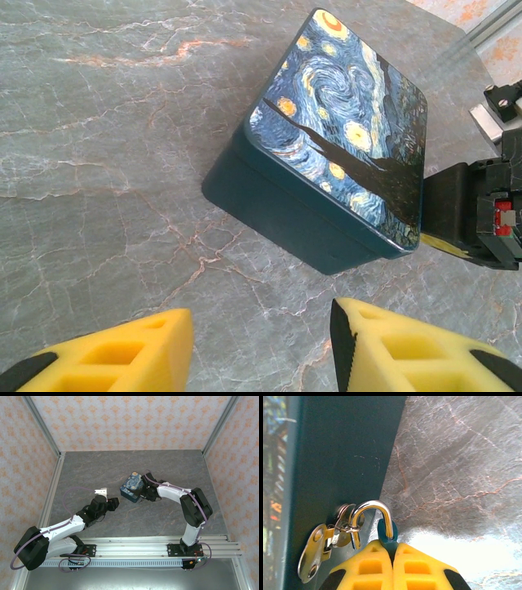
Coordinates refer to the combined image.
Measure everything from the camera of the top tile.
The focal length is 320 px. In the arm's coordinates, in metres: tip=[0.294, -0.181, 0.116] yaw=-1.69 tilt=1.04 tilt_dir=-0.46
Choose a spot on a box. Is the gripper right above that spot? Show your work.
Box: at (343, 122)
Spot straight below the gripper: (168, 342)
Gap right in the image ≈ 0.076 m
Gap up in the image ≈ 0.127 m
Image right, in the arm's axes = (cos(yaw), sin(yaw)) = (cos(-1.69), sin(-1.69)) = (-0.119, -0.993)
Image up, in the arm's axes = (-sin(yaw), cos(yaw)) = (0.993, -0.119)
Move = gap right · image right + gap up · image up = 0.076 · (-0.119, -0.993) + 0.127 · (0.993, -0.119) = (0.117, -0.091) m
New position = tip + move = (0.294, -0.181) + (0.117, -0.091) = (0.411, -0.272) m
Distance to move = √(0.117² + (-0.091)²) = 0.148 m
Lined up (within 0.02 m)? 0.148 ≥ 0.02, so no
